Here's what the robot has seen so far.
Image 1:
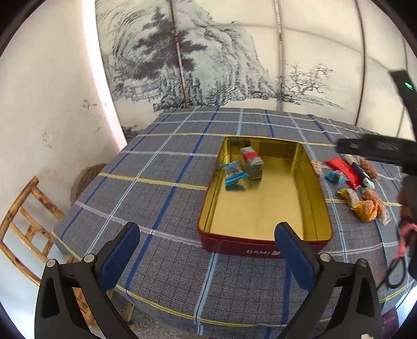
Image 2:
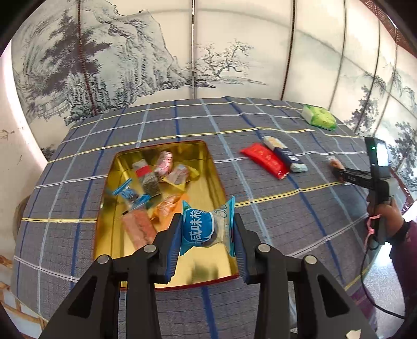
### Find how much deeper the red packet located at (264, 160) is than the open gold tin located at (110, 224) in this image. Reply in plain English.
By about 115mm.

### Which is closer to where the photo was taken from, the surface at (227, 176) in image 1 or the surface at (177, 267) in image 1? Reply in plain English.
The surface at (177, 267) in image 1 sits closer.

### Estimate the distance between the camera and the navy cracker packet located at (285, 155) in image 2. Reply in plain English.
313mm from the camera.

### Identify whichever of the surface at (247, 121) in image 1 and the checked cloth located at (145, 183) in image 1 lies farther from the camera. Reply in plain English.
Looks like the surface at (247, 121) in image 1.

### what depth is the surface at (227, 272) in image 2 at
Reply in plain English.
Close to 183mm.

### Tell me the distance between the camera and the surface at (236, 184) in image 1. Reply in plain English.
About 302mm.

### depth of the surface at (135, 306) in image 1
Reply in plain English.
Around 153mm.

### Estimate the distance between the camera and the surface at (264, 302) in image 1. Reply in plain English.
About 141mm.

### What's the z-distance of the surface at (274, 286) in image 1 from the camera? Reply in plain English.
About 155mm from the camera.

